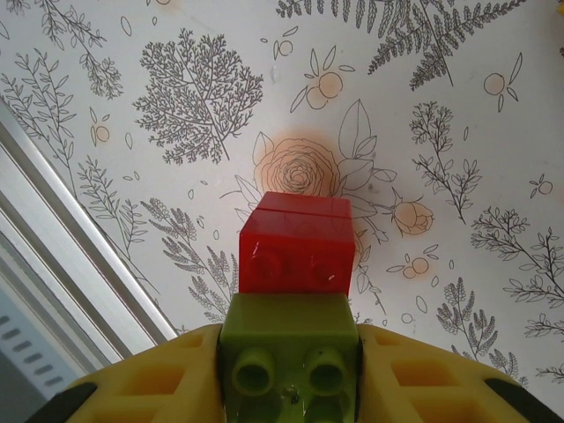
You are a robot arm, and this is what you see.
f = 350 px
Query: How wide must the gripper open to fit around the red lego brick at (x=293, y=253)?
1. 5 cm
2. 3 cm
Result: 2. 3 cm
